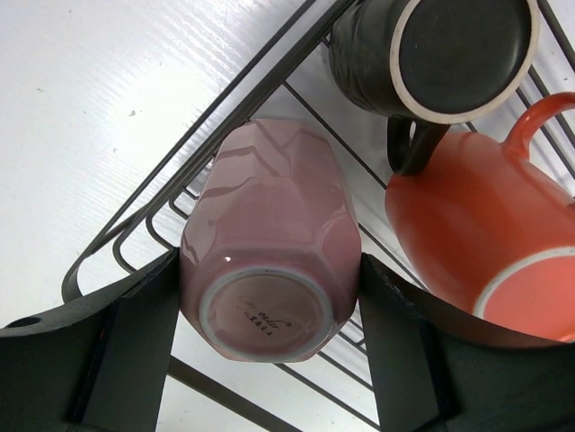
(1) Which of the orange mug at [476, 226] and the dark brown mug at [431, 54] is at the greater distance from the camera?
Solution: The orange mug.
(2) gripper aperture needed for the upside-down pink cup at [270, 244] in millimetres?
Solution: Roughly 66 millimetres.
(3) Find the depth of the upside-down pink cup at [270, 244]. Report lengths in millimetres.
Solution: Roughly 113 millimetres.
